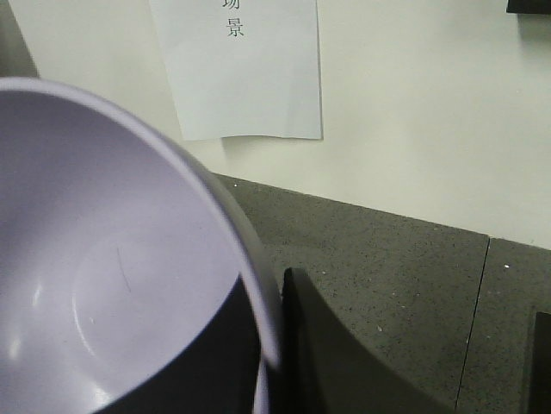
Depth-wise, how much farther is the spot at (208,52) than the spot at (120,281) (centimeters)?

Estimated 40.2cm.

What's the range from the camera to the spot at (470,312) (centimeters)?

Maybe 48.5cm.

Does the spot at (505,343) appear deeper in the image than the spot at (402,131)? Answer yes or no.

no

please estimate depth for the spot at (384,64)
[centimeters]

Around 49.2cm.

Given 73cm, is the spot at (255,72) nearer the camera than that? Answer yes or no.

yes

Say how far the spot at (505,343) is from the spot at (120,281). [centimeters]

Roughly 43.9cm.

What distance separates the spot at (470,312) from the spot at (208,52) (centimeters)?

Roughly 44.1cm.

